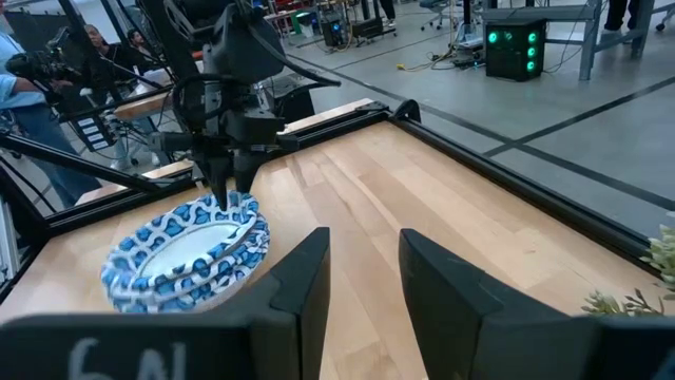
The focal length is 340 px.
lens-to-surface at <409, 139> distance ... 25.5 inches
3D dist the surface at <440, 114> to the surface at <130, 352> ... 124.5 inches
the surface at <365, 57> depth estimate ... 202.7 inches
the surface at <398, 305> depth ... 13.0 inches
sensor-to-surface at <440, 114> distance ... 117.4 inches
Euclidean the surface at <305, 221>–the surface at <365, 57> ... 201.0 inches
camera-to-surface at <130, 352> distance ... 1.4 inches
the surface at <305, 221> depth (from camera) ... 19.5 inches
